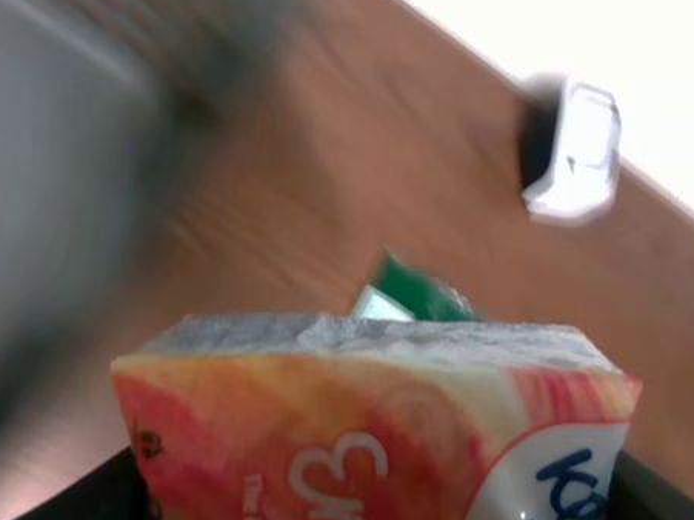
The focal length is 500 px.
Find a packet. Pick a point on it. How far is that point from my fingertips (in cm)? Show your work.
Where the fingertips would meet: pixel (362, 435), depth ≈ 9.5 cm
Packet: pixel (322, 425), depth ≈ 6.5 cm
Ahead = object depth − fingertip depth = 6.5 − 9.5 = -3.0 cm
Right of the fingertips ≈ -0.5 cm
Down from the fingertips ≈ -1.2 cm
Distance = √(ahead² + right² + down²) = √((-3.0)² + (-0.5)² + (-1.2)²) = 3.3 cm
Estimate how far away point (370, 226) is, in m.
0.469
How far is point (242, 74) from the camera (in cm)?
44.0
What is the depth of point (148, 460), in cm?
6.8
